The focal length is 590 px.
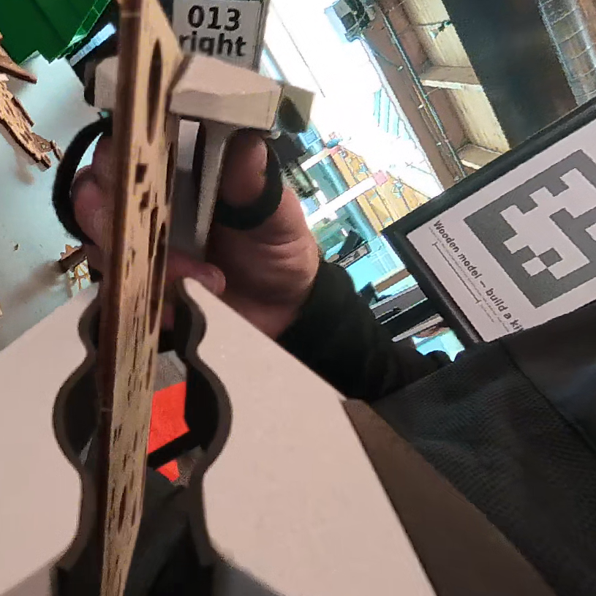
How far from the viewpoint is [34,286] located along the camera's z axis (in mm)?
317

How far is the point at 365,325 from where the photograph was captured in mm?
395

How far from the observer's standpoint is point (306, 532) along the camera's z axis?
7.3 centimetres

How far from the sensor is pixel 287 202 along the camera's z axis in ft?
0.891

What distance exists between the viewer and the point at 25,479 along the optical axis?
0.072 m

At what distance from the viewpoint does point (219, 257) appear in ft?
0.932

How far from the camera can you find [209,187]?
197 millimetres

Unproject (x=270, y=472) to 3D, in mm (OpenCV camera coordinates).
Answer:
(-4, 24, 81)

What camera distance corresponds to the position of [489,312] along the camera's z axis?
0.822 m

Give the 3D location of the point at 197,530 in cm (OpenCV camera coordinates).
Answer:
(-1.3, 2.9, 7.1)

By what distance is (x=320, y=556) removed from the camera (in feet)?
0.232
